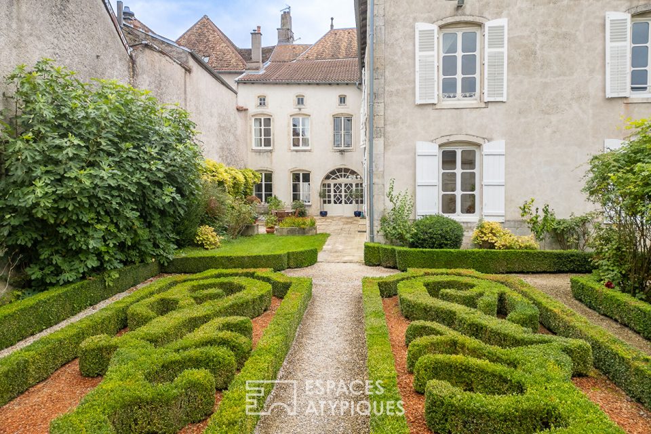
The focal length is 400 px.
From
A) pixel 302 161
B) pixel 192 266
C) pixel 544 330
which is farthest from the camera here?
pixel 302 161

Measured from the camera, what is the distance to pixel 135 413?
113 inches

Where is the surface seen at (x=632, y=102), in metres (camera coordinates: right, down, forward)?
(6.66, -2.49, 8.61)

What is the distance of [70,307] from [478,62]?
30.2ft

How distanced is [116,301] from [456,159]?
24.6 feet

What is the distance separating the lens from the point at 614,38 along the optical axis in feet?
28.1

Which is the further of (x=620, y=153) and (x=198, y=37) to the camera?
(x=198, y=37)

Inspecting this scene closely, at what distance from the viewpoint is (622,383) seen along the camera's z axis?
352 centimetres

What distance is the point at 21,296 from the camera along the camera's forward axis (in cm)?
543

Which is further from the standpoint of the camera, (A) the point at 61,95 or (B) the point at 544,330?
(A) the point at 61,95

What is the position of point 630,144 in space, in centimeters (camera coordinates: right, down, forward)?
(444, -105, 576)

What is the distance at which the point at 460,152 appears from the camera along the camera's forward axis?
30.3 feet

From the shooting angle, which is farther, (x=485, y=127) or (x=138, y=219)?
(x=485, y=127)

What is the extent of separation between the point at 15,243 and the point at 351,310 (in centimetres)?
476

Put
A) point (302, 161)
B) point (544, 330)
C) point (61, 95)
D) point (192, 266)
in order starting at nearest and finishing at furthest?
point (544, 330) → point (61, 95) → point (192, 266) → point (302, 161)

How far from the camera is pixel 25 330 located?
477cm

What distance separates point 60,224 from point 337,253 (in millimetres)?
5934

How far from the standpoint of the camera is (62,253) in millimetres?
5711

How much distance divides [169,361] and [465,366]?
8.40ft

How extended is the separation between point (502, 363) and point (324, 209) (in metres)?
16.9

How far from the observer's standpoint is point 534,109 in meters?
8.85

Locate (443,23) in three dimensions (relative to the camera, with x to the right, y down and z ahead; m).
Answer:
(2.65, -4.36, 8.93)

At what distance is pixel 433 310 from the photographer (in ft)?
15.8
